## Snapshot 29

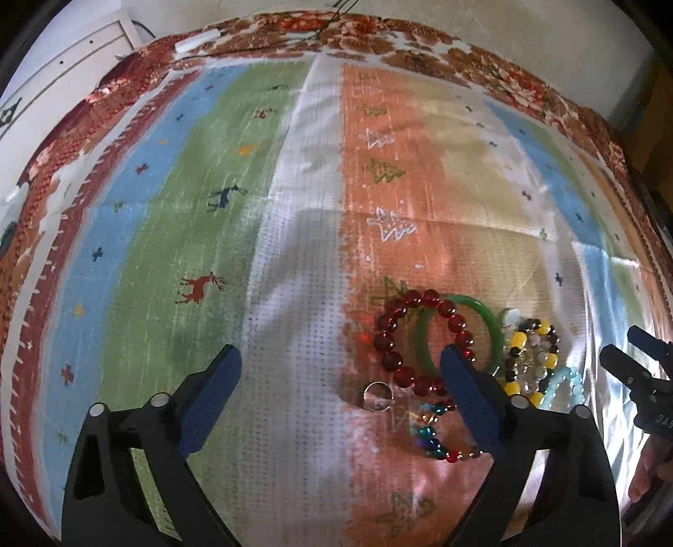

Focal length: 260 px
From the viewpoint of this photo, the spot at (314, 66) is 353 mm away.
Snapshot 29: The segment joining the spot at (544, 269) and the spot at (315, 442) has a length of 256 mm.
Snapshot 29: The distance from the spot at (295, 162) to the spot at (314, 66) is 302 mm.
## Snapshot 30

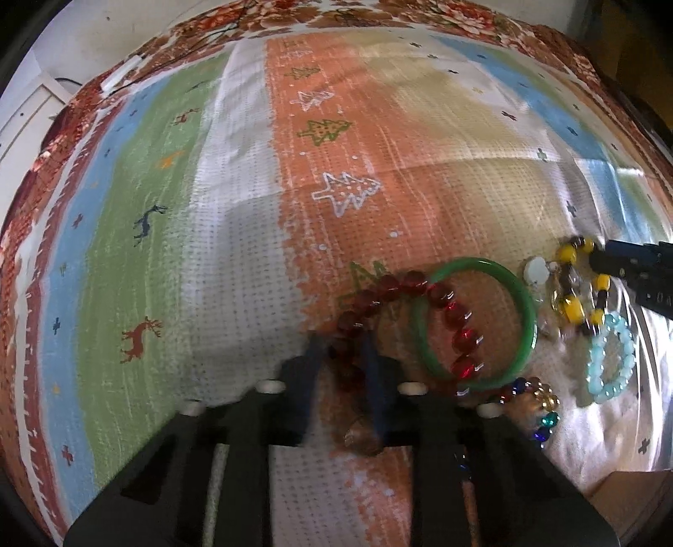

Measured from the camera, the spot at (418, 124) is 176 mm away.
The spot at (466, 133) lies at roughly 171 mm from the camera.
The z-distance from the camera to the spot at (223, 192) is 152 mm.
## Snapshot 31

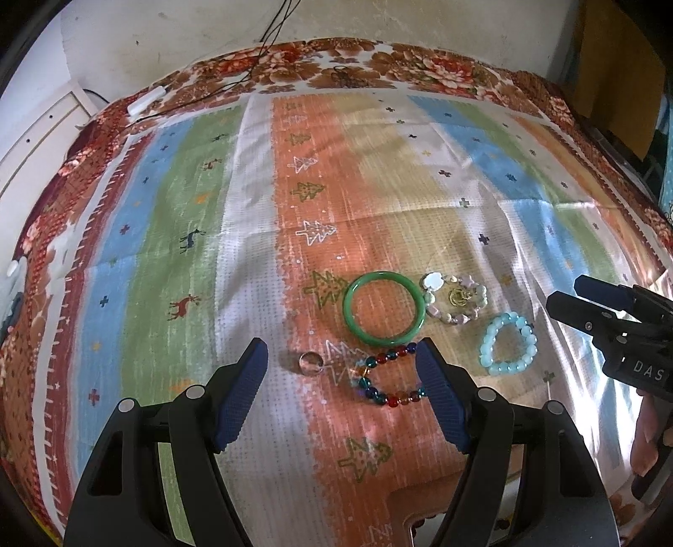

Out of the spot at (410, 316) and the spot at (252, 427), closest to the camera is the spot at (252, 427).
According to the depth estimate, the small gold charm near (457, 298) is 228 mm from the camera.
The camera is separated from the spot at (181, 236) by 255 mm.
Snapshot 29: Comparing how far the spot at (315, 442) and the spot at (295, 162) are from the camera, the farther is the spot at (295, 162).
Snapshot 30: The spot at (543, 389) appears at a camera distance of 98 mm.
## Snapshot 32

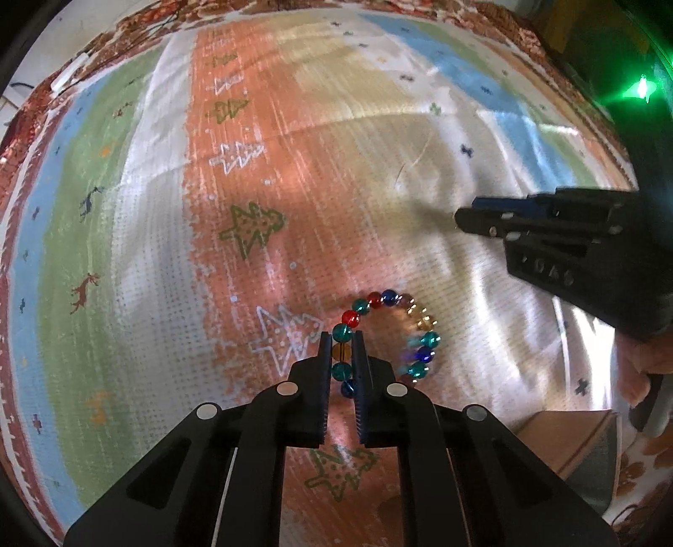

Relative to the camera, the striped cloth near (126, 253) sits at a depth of 128 mm.
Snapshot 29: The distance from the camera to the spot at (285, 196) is 204 mm.
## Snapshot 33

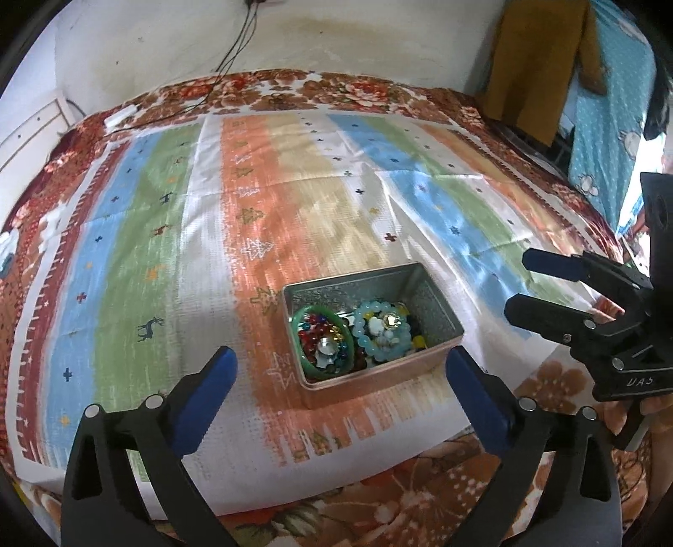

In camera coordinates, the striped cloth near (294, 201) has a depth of 384 mm.
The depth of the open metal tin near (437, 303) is 227 mm.
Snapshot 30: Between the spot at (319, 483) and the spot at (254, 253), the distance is 119 mm.
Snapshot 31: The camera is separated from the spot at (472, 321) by 215 mm.
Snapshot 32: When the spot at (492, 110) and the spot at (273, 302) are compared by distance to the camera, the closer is the spot at (273, 302).
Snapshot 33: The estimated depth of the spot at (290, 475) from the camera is 162 mm.
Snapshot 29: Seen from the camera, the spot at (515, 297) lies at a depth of 187 mm.
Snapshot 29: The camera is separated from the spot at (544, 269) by 203 mm.
